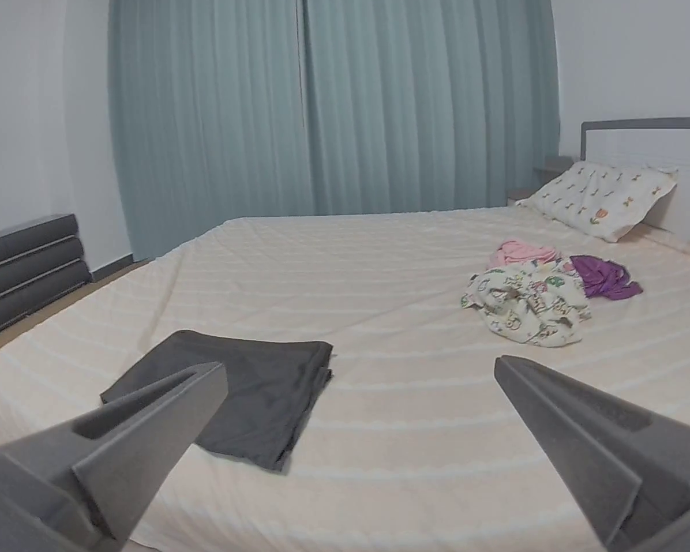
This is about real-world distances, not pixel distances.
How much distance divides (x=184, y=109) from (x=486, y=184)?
2147mm

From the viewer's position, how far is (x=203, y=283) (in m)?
0.87

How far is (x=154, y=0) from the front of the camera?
1.41 meters

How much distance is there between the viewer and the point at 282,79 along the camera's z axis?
160.3cm

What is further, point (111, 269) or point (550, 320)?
point (111, 269)

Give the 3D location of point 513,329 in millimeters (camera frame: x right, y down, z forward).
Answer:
(308, 107, 514)

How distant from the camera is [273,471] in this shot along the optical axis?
34.2 cm

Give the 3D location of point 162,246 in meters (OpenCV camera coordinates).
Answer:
(-1.500, -0.197, 2.243)

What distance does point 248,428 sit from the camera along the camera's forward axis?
1.285ft

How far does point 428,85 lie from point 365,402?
173.9 cm

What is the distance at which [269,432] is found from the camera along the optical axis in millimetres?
386

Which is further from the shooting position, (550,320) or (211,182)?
(211,182)

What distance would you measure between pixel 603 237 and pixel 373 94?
1428 mm

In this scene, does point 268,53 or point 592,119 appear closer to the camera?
point 592,119

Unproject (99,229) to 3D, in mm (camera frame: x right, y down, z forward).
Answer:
(-1924, -280, 1932)

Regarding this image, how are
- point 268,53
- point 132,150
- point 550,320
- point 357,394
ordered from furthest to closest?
1. point 132,150
2. point 268,53
3. point 550,320
4. point 357,394

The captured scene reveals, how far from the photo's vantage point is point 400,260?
945 mm

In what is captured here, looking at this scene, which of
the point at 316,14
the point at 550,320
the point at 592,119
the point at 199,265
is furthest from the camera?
the point at 316,14

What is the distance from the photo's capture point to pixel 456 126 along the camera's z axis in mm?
1579

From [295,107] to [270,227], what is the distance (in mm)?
835

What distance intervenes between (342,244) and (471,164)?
3.602 feet

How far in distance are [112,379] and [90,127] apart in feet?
7.62

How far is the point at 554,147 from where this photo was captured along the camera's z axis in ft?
5.09
